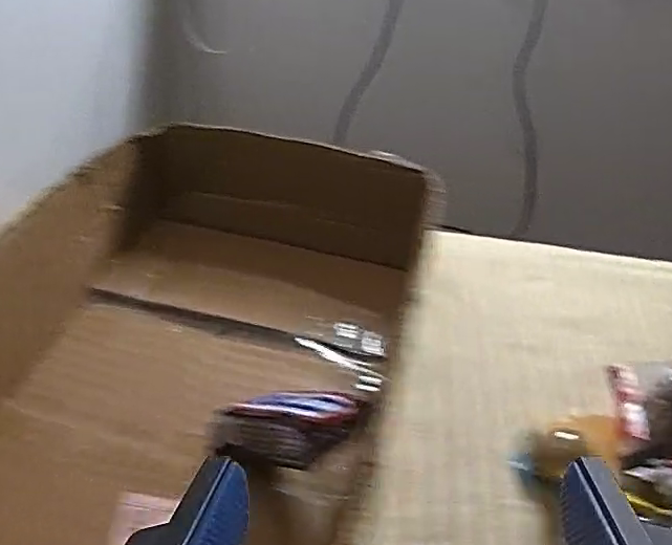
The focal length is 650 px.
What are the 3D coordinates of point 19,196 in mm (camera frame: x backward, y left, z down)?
(-414, 224, -55)

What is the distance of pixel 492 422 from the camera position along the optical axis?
0.265 meters

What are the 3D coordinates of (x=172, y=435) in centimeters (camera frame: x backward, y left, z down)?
(-24.2, 6.5, 6.3)

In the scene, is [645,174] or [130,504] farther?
[645,174]

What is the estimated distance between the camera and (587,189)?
26.98 inches

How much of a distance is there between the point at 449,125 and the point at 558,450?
468mm

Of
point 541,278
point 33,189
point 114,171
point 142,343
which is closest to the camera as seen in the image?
point 142,343

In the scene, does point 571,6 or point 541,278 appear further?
point 571,6

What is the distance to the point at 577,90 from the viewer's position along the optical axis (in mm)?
620

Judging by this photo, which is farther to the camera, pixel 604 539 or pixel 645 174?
pixel 645 174

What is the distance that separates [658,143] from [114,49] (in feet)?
1.854

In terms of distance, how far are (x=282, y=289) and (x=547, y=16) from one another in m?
0.437

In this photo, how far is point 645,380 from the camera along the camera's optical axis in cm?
27.5

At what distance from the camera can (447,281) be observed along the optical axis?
1.135 feet

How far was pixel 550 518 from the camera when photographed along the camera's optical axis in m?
0.225

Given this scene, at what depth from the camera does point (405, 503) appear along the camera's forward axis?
229 mm

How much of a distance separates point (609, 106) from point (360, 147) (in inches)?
10.61

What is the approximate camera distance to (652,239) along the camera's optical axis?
0.707 metres

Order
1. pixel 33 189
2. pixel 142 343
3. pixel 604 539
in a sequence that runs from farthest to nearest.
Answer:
pixel 33 189 > pixel 142 343 > pixel 604 539

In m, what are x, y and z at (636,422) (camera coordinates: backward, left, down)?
(-0.256, -0.131, 0.066)

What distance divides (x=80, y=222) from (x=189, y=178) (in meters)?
0.079

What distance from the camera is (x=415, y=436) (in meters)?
0.257

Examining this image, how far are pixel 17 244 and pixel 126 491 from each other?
4.54 inches
